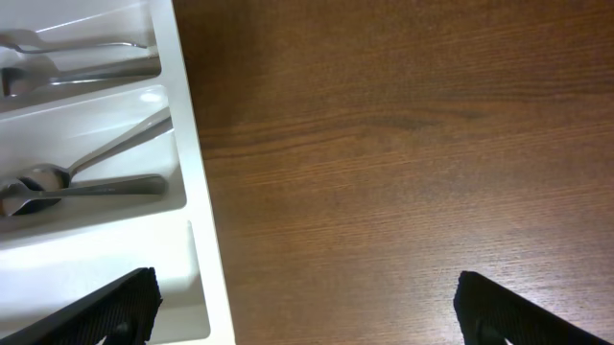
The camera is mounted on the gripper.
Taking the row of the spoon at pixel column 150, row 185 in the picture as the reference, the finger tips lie below it.
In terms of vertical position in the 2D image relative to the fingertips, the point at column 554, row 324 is further down.
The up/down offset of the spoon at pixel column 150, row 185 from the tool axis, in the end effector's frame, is 6.2 centimeters down.
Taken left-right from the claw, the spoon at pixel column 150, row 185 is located 14.7 centimeters to the left.
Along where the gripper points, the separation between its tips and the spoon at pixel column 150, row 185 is 18.8 centimeters.
